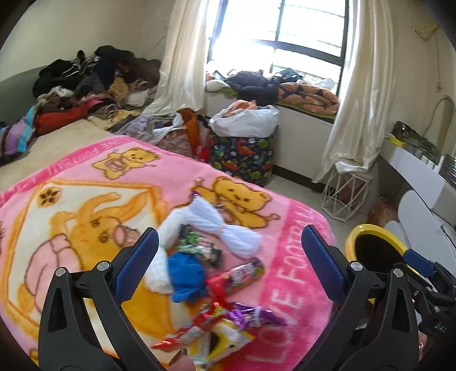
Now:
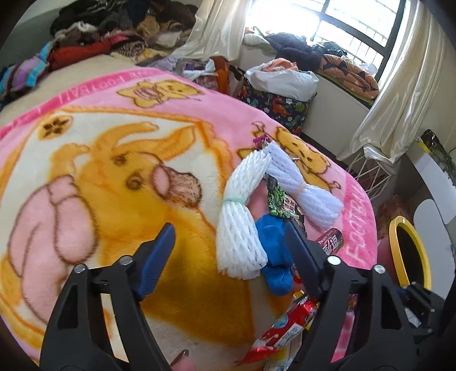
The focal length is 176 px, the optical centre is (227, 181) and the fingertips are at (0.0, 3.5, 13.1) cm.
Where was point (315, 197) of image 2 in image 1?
[232, 234]
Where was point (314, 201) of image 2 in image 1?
[230, 237]
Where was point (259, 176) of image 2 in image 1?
[174, 227]
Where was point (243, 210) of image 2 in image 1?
[160, 250]
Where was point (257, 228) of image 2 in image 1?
[168, 261]
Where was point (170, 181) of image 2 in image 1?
[124, 236]
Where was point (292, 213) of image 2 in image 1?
[206, 249]
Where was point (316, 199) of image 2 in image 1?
[232, 236]
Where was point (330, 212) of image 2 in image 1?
[246, 245]
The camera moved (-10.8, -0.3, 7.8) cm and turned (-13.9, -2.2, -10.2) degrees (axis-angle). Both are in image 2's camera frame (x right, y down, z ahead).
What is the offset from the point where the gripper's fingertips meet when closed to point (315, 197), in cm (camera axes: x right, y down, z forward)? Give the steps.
Match in image 1: (232, 234)
Lens distortion: too large to triangulate
Estimated depth ≈ 21.4 cm
Right of the camera ≈ 11.8 cm
Down from the camera ≈ 2.1 cm
Offset = (right, down, depth) - fingertips = (11.8, 2.1, 21.4) - (0.0, 3.5, 13.1) = (11.8, -1.4, 8.3) cm
Would closing now pinch that exact spot? no
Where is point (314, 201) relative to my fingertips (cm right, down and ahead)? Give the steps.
Match in image 1: (230, 237)
Lens distortion: too large to triangulate
Estimated depth ≈ 21.0 cm
Right of the camera ≈ 11.4 cm
Down from the camera ≈ 2.6 cm
Offset = (right, down, depth) - fingertips = (11.4, 2.6, 21.0) - (0.0, 3.5, 13.1) = (11.4, -0.9, 7.9) cm
Would closing now pinch that exact spot? no
